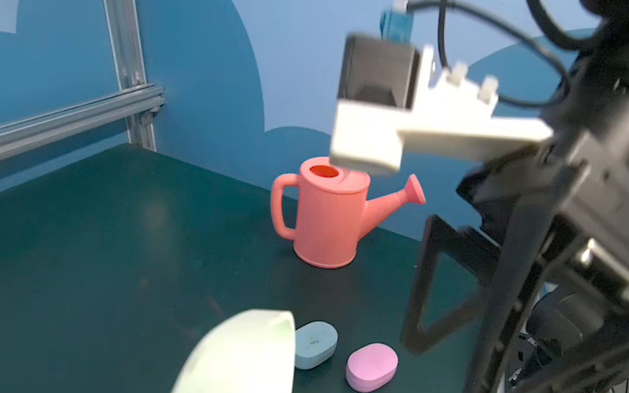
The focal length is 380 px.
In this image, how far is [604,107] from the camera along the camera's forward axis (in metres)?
0.156

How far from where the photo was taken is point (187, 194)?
2.105 feet

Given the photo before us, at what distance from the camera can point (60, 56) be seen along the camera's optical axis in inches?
25.54

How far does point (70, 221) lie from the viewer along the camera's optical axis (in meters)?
0.544

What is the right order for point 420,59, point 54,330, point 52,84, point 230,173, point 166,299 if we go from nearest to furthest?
point 420,59 < point 54,330 < point 166,299 < point 52,84 < point 230,173

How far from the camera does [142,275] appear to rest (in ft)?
1.559

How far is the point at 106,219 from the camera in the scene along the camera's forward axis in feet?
1.821

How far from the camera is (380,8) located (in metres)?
0.565

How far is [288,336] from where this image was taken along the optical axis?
126 millimetres

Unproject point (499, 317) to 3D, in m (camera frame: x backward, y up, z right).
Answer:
(-0.132, -0.042, 0.069)

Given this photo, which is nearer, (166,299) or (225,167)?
(166,299)

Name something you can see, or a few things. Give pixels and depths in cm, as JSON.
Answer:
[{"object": "pink case", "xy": [371, 366], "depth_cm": 36.9}, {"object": "blue case", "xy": [315, 344], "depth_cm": 38.4}]

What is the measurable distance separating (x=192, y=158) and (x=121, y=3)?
23.5 cm

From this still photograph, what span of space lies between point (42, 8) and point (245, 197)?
1.135ft

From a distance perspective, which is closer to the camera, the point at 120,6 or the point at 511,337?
the point at 511,337

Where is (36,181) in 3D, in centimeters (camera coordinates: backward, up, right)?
(-61.2, 1.3, -39.6)

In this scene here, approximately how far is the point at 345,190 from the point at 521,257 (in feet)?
1.133

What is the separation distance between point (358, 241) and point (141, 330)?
1.053ft
